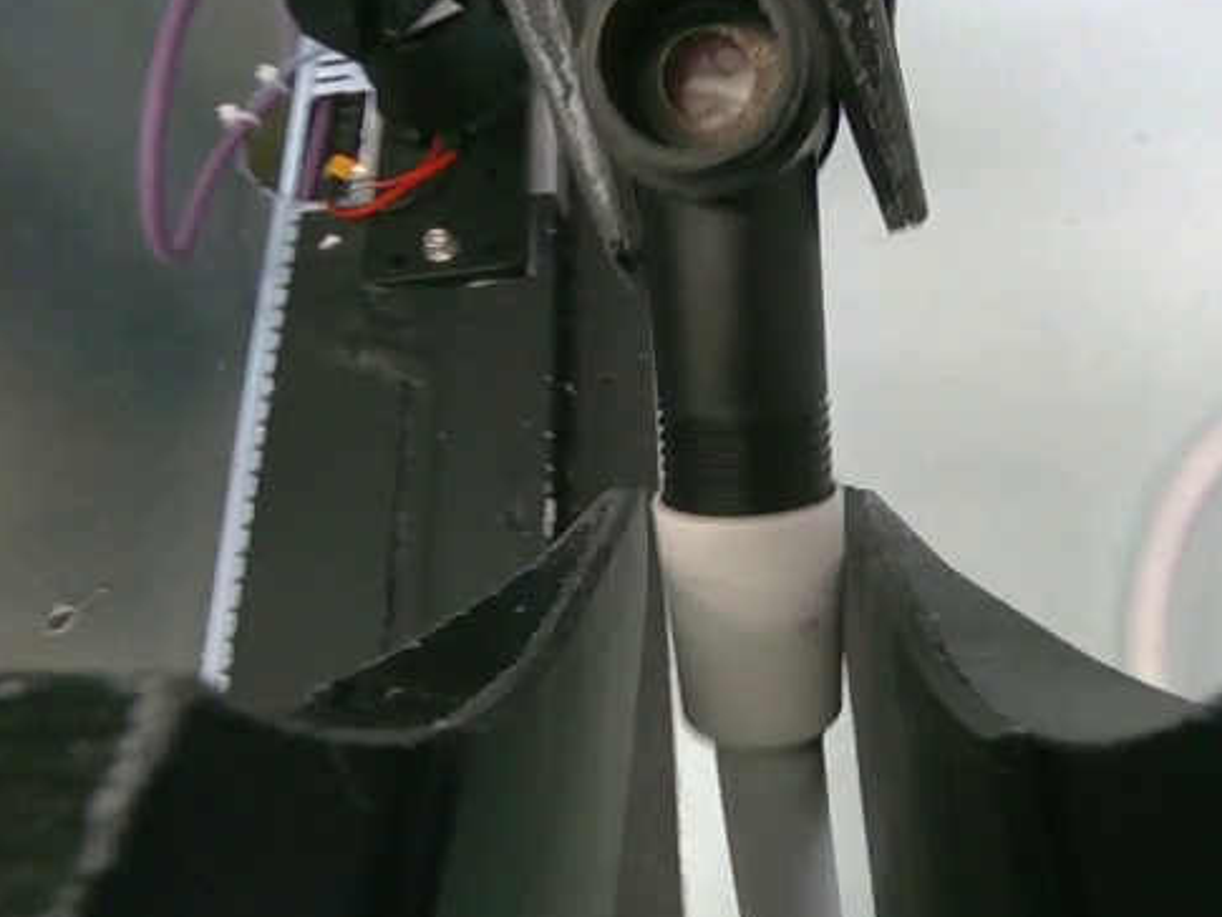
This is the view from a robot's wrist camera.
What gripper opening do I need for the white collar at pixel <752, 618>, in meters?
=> 0.020 meters
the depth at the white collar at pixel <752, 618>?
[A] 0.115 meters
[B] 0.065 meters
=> A
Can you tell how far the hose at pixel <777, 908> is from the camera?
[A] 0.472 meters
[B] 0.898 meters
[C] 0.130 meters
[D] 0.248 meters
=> C
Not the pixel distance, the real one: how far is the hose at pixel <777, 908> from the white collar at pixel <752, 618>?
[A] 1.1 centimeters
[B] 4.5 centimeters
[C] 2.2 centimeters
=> B
